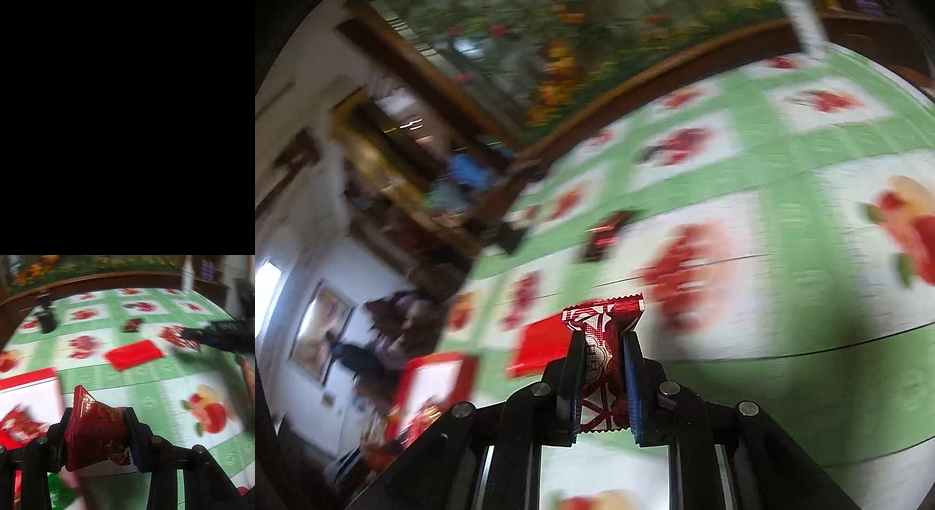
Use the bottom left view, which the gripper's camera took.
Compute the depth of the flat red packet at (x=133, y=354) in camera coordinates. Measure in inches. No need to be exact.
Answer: 11in.
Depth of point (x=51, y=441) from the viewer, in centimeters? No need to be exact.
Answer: 7cm.
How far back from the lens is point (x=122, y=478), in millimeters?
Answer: 155mm.
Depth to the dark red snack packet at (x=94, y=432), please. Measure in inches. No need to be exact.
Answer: 3in.
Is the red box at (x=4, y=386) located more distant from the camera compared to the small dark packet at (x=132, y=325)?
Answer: No.
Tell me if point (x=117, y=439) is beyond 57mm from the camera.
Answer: Yes.
